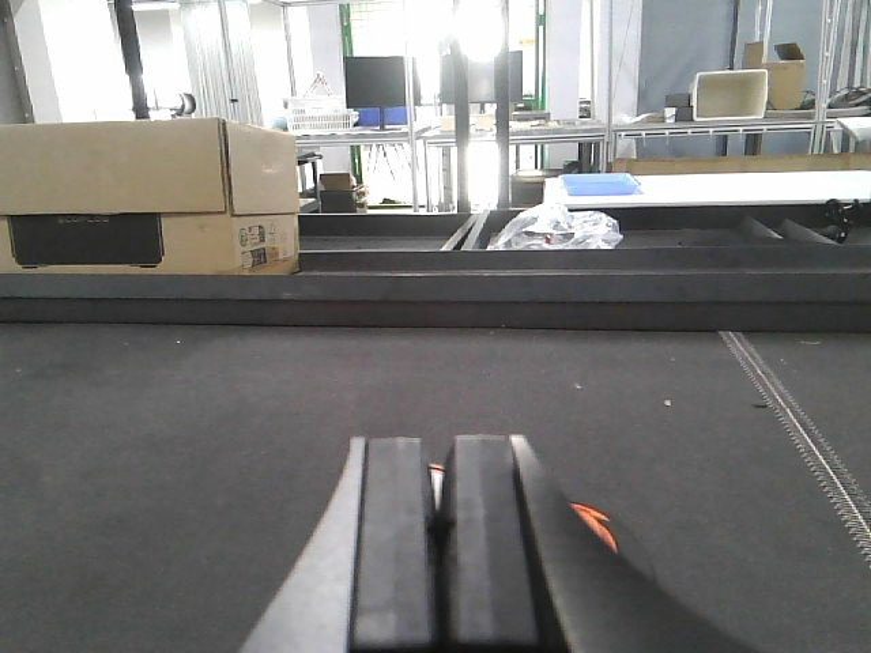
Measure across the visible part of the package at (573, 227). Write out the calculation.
True span ≈ 27.7 cm
Edges: (505, 227), (618, 227)
Span in the image = 618 - 505 = 113 px
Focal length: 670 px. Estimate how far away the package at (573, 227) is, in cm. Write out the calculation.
Distance = focal length × true span / span in the image = 670 × 27.7 / 113 = 164.2 cm
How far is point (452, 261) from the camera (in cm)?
117.4
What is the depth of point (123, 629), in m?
0.443
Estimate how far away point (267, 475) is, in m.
0.608
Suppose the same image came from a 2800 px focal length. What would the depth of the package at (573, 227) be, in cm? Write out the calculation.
Distance = focal length × true span / span in the image = 2800 × 27.7 / 113 = 686.4 cm
